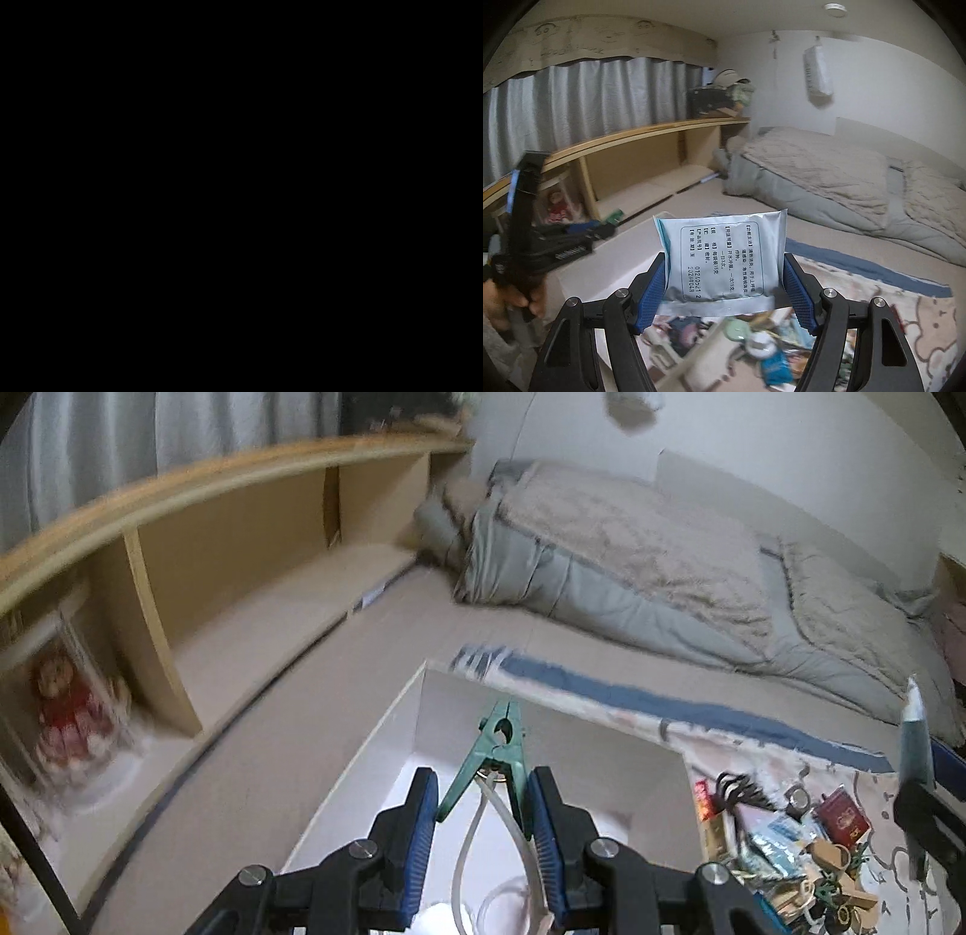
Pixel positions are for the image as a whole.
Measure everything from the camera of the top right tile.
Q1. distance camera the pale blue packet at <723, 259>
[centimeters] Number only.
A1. 10.5

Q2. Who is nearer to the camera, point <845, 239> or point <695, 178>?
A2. point <845, 239>

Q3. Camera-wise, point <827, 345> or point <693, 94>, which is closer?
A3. point <827, 345>

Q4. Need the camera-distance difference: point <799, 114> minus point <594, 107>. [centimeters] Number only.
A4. 31.0

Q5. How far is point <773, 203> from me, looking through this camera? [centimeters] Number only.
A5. 67.8

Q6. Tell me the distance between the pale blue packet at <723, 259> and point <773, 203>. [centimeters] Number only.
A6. 60.0

